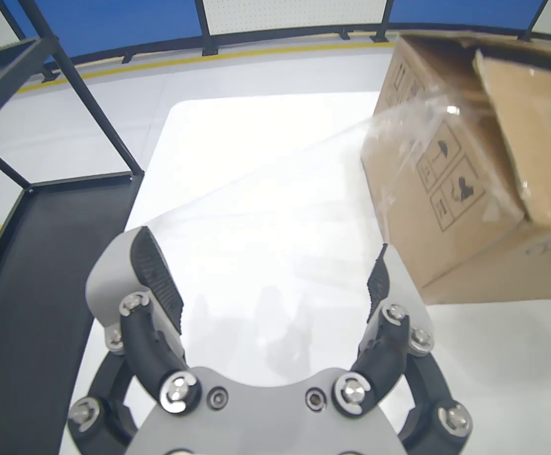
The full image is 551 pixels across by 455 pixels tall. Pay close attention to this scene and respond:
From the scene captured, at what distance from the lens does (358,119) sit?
1.394ft

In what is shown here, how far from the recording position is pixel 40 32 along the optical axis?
1.115 ft

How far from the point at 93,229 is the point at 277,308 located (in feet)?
1.79

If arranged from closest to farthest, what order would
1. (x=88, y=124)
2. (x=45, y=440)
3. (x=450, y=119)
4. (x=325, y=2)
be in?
1. (x=450, y=119)
2. (x=45, y=440)
3. (x=88, y=124)
4. (x=325, y=2)

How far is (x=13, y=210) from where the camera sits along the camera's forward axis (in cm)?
57.6

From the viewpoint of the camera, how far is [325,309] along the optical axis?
0.25 metres

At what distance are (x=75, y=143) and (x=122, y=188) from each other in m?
1.17

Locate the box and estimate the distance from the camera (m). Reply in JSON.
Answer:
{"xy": [462, 172], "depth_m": 0.159}

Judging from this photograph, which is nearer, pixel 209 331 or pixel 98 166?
pixel 209 331

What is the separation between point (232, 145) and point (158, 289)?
353mm

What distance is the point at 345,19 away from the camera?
1869 millimetres

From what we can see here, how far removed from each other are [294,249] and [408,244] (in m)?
0.12

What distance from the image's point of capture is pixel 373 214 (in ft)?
1.03

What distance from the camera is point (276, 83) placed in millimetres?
1661

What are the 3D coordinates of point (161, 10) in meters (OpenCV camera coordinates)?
(-0.900, -1.705, 1.739)

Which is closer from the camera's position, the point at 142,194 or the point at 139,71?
the point at 142,194

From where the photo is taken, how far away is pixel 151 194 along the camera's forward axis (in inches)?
13.64

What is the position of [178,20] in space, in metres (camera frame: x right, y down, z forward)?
(-0.788, -1.670, 1.813)
